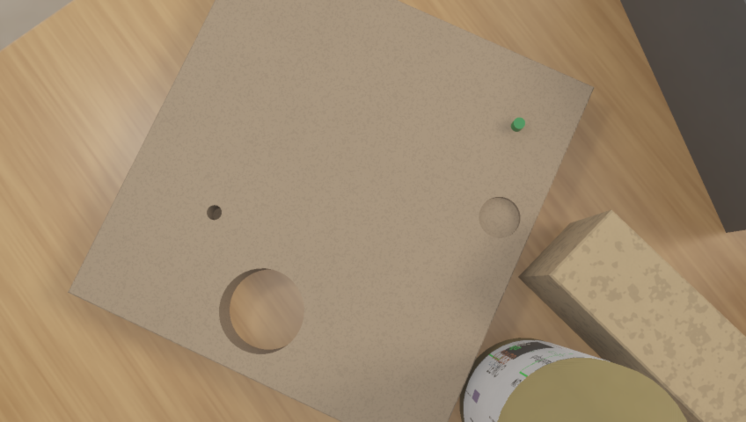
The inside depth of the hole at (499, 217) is 0.003m.
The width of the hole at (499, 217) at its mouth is 0.018m.
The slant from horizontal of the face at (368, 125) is 0°.
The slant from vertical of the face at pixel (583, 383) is 29°.
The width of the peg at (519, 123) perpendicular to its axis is 0.005m.
